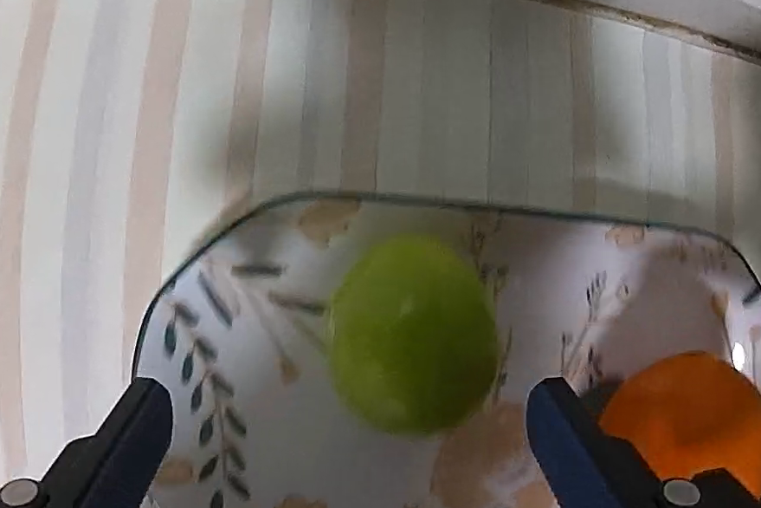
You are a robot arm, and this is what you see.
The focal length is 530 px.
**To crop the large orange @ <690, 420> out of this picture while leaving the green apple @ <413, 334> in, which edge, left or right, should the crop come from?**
right

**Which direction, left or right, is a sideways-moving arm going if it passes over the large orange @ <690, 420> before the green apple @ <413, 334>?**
left

